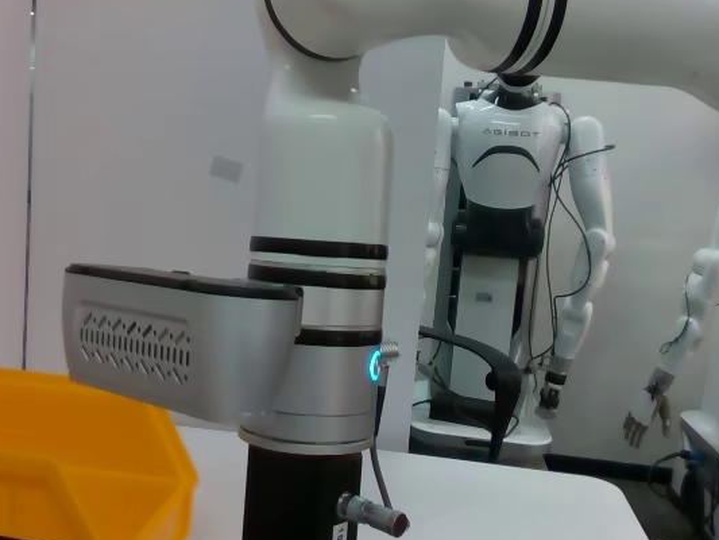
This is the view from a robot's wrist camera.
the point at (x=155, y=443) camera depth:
0.54 m
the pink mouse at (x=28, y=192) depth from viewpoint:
not visible
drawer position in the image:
can't see any drawer
